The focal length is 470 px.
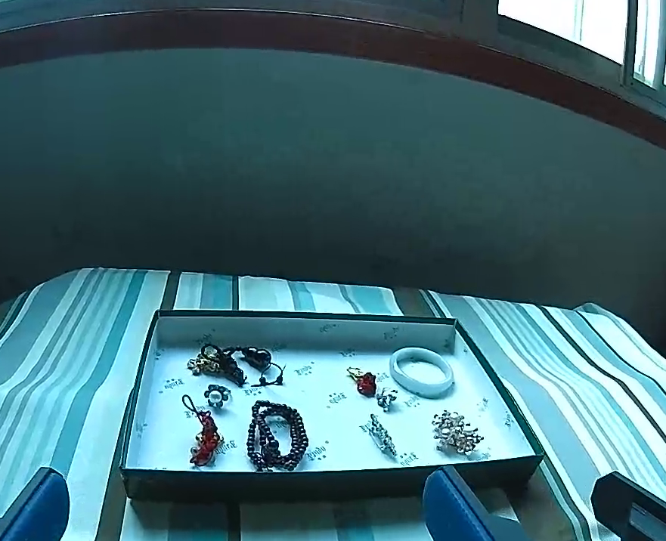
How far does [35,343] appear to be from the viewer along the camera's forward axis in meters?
0.438

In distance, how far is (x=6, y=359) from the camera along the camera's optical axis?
40.7 centimetres

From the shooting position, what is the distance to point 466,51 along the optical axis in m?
0.770

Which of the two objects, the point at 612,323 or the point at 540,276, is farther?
the point at 540,276

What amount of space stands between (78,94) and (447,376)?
72.5cm

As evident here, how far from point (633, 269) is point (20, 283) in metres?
1.443

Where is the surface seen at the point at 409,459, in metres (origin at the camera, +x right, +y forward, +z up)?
(0.067, 0.357, -0.152)

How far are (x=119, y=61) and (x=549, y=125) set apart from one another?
0.811 meters

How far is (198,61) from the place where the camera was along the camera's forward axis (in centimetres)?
70.7

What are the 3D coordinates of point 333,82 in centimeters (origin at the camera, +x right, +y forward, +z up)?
(1.2, 76.2, 32.6)

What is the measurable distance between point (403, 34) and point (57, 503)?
83.4cm

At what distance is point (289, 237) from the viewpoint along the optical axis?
0.865 m

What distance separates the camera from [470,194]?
888 millimetres

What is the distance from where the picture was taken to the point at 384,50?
75.2 centimetres

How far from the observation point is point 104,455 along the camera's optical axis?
306mm

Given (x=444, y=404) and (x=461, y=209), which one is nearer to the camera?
(x=444, y=404)

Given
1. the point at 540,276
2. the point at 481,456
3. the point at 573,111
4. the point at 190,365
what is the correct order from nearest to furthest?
the point at 481,456
the point at 190,365
the point at 573,111
the point at 540,276

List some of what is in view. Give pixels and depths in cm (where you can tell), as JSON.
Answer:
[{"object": "red knot charm", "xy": [205, 441], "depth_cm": 32.4}, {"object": "white bangle", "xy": [422, 392]}, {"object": "silver clip", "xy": [382, 433], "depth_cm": 36.6}, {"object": "shallow dark green tray", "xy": [323, 488], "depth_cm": 29.7}, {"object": "pearl brooch", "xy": [457, 431], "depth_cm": 37.5}, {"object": "dark bead bracelet", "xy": [274, 439]}]
